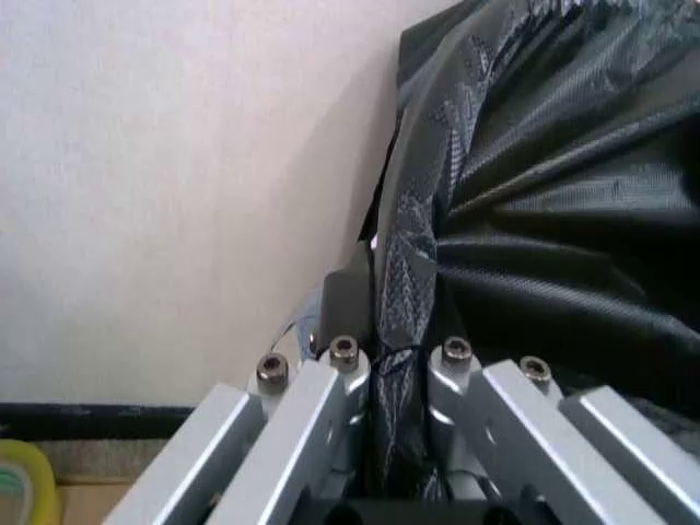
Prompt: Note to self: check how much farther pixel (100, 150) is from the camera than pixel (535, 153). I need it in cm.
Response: 17.8 cm

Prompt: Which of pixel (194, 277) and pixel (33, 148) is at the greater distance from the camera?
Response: pixel (194, 277)

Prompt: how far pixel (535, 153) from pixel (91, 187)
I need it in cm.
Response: 38.4 cm

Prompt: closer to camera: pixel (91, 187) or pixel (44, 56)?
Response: pixel (44, 56)

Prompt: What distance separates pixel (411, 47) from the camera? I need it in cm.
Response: 30.2 cm

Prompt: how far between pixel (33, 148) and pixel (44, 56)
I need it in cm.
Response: 6.8 cm

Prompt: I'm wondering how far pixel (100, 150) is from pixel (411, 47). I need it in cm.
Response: 29.4 cm

